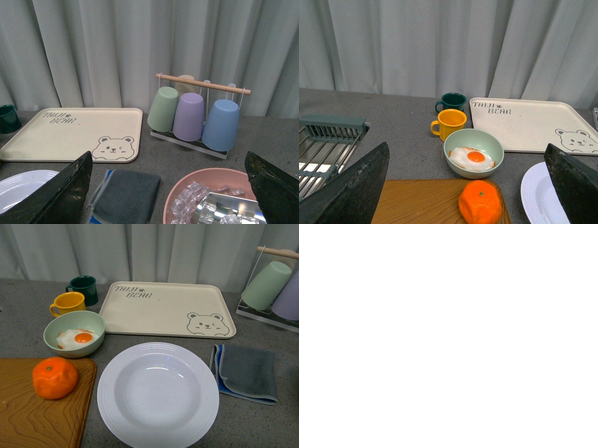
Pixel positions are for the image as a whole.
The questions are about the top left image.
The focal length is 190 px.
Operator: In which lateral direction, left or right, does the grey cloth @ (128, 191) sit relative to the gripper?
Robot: left
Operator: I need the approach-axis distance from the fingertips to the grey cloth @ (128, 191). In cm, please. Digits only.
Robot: 17.6
